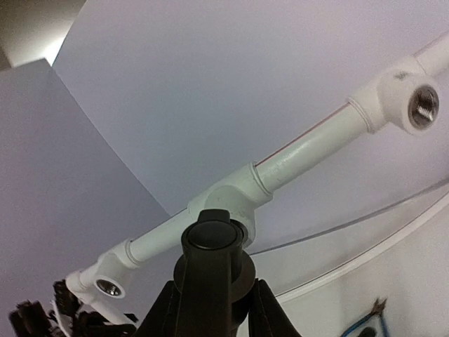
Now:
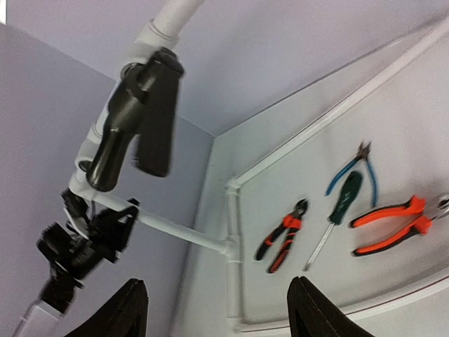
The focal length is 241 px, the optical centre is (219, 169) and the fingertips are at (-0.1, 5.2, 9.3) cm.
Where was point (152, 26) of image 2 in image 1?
[255, 174]
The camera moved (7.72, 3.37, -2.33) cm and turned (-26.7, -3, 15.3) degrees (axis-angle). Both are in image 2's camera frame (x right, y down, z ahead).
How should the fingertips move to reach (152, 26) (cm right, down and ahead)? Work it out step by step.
Match in image 1: (255, 174)
Lens distortion: too large to triangulate
Estimated depth ≈ 16.8 cm
Right of the camera ≈ -5.5 cm
Down from the camera ≈ -11.6 cm
Offset = (right, down, depth) - fingertips = (-5.5, -11.6, 16.8) - (-0.1, 5.2, 9.3) = (-5.4, -16.8, 7.5) cm
Would the fingertips close on that exact spot? no
